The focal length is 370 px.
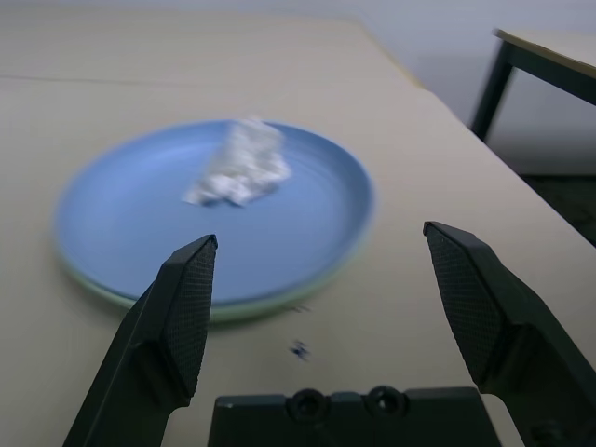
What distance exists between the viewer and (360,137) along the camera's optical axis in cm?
36.8

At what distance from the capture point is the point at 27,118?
357mm

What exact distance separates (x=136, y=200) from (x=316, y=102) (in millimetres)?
270

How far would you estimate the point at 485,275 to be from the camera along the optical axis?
0.294 ft

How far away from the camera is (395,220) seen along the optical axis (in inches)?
10.22

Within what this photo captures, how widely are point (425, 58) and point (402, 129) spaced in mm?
890

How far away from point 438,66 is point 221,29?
2.388 ft

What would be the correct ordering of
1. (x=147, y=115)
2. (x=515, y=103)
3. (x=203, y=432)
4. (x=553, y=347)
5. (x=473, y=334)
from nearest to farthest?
1. (x=553, y=347)
2. (x=473, y=334)
3. (x=203, y=432)
4. (x=147, y=115)
5. (x=515, y=103)

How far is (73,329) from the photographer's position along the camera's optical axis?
6.85 inches

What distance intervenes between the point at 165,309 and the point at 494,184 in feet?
0.992

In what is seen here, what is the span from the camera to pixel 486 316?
8.6 cm

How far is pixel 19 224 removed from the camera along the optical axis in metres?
0.233

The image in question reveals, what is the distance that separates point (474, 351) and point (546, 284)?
160 mm

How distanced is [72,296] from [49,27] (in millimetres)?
690

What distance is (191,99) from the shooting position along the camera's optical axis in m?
0.429

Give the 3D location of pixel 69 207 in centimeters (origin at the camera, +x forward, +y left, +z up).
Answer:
(21.0, 13.1, 0.9)

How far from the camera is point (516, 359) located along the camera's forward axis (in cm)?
8.0

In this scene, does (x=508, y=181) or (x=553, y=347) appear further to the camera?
(x=508, y=181)

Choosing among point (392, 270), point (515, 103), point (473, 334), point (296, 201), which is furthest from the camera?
point (515, 103)

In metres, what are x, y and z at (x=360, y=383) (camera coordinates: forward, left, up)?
(0.158, -0.029, -0.070)

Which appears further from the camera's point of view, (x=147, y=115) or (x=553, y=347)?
(x=147, y=115)

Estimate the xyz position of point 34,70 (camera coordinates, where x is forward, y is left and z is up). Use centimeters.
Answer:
(46.7, 33.7, 19.8)

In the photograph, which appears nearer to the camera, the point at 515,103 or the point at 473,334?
the point at 473,334
